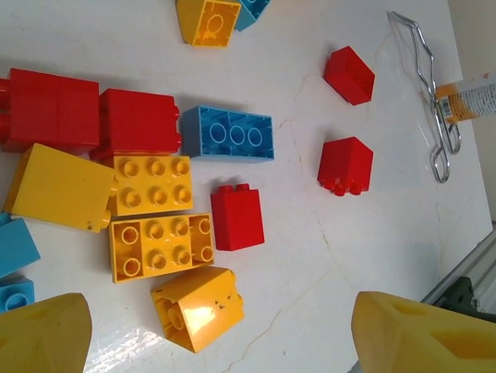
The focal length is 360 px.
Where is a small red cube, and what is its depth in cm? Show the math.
Pixel: (348, 75)
Endpoints: (330, 56), (372, 97)
Size in the image = √((372 − 330)² + (97 − 56)²) = 59 px
Physical size ≈ 5.6 cm
Distance = focal length × physical size ÷ size in the image = 360 × 5.6 ÷ 59 = 34.2 cm
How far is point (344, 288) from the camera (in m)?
0.329
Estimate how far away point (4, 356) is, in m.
0.063
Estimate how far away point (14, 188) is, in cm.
16.4
